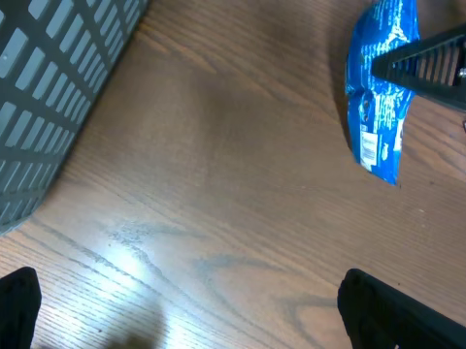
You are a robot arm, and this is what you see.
For the next grasp on the blue packet, shift left or shift right?
A) left
B) right
=> B) right
What's the approach-axis offset to the blue packet from the fingertips?
A) 41.7 cm
B) 7.8 cm
C) 13.7 cm
D) 23.9 cm
=> D) 23.9 cm
Please tell me how far I should go up or down in the tool frame to center on the blue packet.
A) up by 6.8 cm
B) down by 6.8 cm
=> A) up by 6.8 cm
